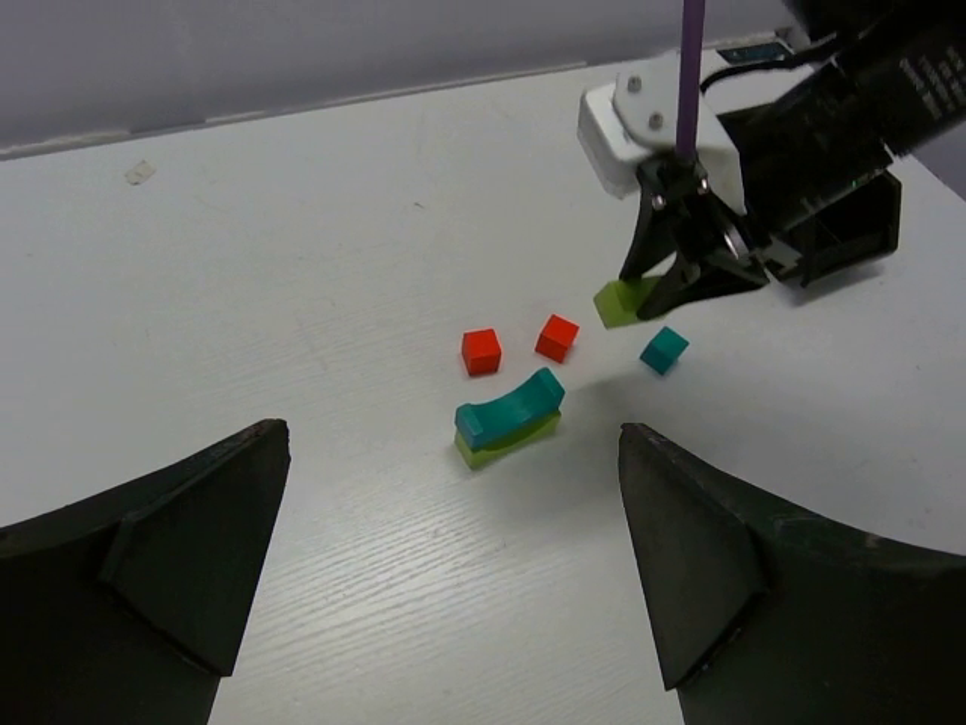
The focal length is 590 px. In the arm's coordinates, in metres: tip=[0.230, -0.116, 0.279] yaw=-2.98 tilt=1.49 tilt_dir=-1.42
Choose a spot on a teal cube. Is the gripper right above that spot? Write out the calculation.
Teal cube: pixel (666, 348)
Going straight down, the gripper lands at: (407, 636)
Offset right in the image ≈ 0.193 m
Offset up in the image ≈ 0.216 m
Image right, in the arm's axes = (cos(yaw), sin(yaw)) = (cos(-2.98), sin(-2.98)) = (-0.987, -0.161)
Image up, in the arm's axes = (-sin(yaw), cos(yaw)) = (0.161, -0.987)
Move = offset right · image right + offset up · image up = 0.193 · (-0.987, -0.161) + 0.216 · (0.161, -0.987) = (-0.156, -0.244) m
Goal = tip + move = (0.230, -0.116) + (-0.156, -0.244) = (0.074, -0.360) m
Length of the move = √((-0.156)² + (-0.244)²) = 0.290 m
Lined up (within 0.02 m)? 0.290 ≥ 0.02, so no
